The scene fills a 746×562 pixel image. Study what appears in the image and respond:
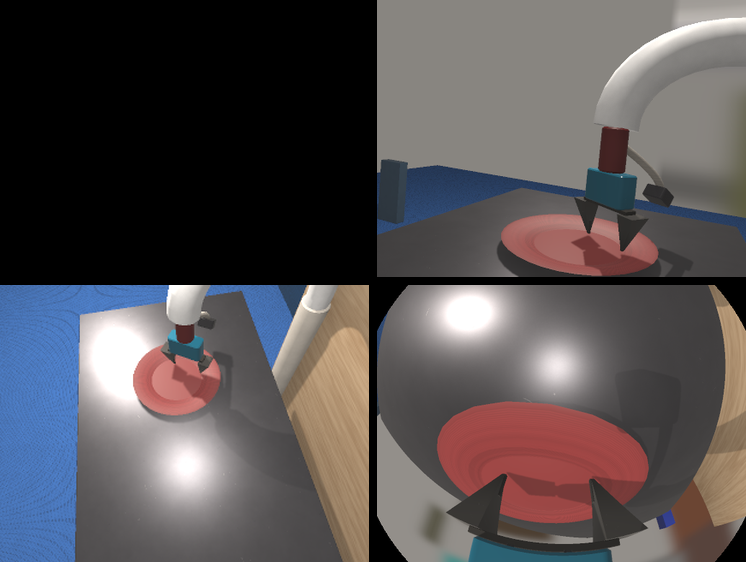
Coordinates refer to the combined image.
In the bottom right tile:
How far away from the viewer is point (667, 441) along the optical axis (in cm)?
9.7

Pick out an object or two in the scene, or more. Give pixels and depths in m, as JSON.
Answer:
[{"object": "plate", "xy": [541, 458], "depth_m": 0.097}]

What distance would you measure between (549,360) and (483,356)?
0.04 m

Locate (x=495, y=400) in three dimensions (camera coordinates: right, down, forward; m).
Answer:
(-0.042, -0.014, 0.074)

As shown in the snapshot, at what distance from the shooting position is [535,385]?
69 millimetres

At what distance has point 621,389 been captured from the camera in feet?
0.23

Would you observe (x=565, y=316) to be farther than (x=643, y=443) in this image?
No

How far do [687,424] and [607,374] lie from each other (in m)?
0.11

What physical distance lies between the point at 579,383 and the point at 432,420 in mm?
138

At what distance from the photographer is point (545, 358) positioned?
6.1cm

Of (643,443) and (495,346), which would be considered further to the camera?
(643,443)

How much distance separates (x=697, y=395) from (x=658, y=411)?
0.174ft

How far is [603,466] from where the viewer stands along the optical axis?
9.6 centimetres

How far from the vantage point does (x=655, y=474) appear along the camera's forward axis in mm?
132

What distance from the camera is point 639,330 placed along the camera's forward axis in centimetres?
4.9

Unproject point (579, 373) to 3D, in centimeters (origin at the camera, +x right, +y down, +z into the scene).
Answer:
(1.0, -2.7, 6.5)

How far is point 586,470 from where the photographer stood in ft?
0.35
